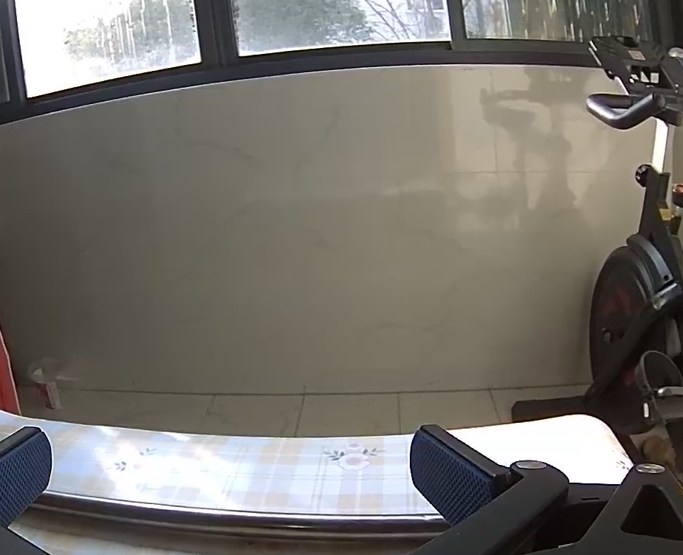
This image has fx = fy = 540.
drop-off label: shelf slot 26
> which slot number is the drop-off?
The drop-off is shelf slot 26.
> What's the distance from my viewpoint to the spot at [50, 379] (feet)?
The spot at [50, 379] sits about 5.6 ft away.
> Any idea how far the spot at [50, 379] is from the tiled floor at [330, 409] (feet)?
3.2 ft or so.
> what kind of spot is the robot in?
It's indoors, facing a shiny beige wall with dark-framed windows above it.
> Tell me the distance between the camera and the spot at [368, 421]. In feet, please.
Approximately 5.4 ft.
> Can you tell how much farther the camera is from the tiled floor at [330, 409] than from the spot at [149, 523] (feet)?
I'd say 3.9 ft.
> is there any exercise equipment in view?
Yes, on the right.
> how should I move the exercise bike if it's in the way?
Don't try to lift it with the gripper; have a person move it, since it looks heavy.
